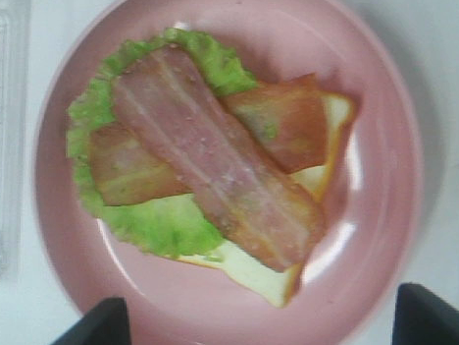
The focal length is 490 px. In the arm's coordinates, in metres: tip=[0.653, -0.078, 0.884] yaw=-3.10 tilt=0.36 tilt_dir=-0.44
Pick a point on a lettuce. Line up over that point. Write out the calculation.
Lettuce: pixel (168, 226)
Going straight down, the gripper lands at: (326, 217)
Error right in the picture ≈ -0.084 m
Error up in the picture ≈ -0.012 m
Picture right, in the arm's axes = (cos(yaw), sin(yaw)) = (cos(-3.10), sin(-3.10)) = (-0.999, -0.042)
Picture up, in the arm's axes = (-sin(yaw), cos(yaw)) = (0.042, -0.999)
Move = error right · picture right + error up · picture up = -0.084 · (-0.999, -0.042) + (-0.012) · (0.042, -0.999) = (0.083, 0.016) m
Target = tip + move = (0.653, -0.078) + (0.083, 0.016) = (0.736, -0.062) m
Length of the move = √(0.083² + 0.016²) = 0.085 m
Lined up already (within 0.02 m)? 0.085 ≥ 0.02, so no
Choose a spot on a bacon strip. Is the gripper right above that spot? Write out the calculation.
Bacon strip: pixel (259, 208)
Going straight down, the gripper lands at: (326, 217)
Error right in the picture ≈ -0.032 m
Error up in the picture ≈ 0.003 m
Picture right, in the arm's axes = (cos(yaw), sin(yaw)) = (cos(-3.10), sin(-3.10)) = (-0.999, -0.042)
Picture up, in the arm's axes = (-sin(yaw), cos(yaw)) = (0.042, -0.999)
Move = error right · picture right + error up · picture up = -0.032 · (-0.999, -0.042) + 0.003 · (0.042, -0.999) = (0.032, -0.002) m
Target = tip + move = (0.653, -0.078) + (0.032, -0.002) = (0.685, -0.080) m
Length of the move = √(0.032² + (-0.002)²) = 0.032 m
Lined up (within 0.02 m)? 0.032 ≥ 0.02, so no
